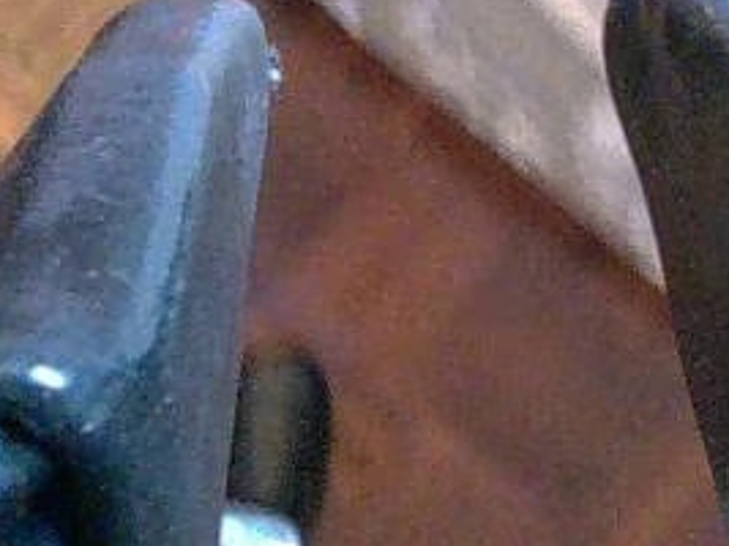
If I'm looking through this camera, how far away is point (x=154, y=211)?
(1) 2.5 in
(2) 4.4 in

(1) 2.5 in

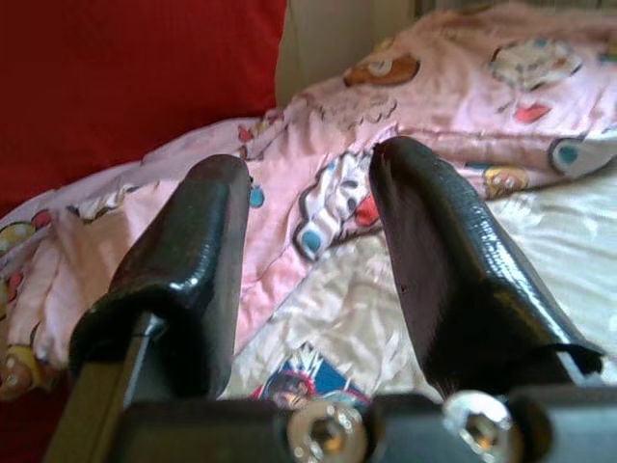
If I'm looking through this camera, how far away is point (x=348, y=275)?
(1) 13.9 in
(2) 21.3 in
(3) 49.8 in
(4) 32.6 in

(2) 21.3 in

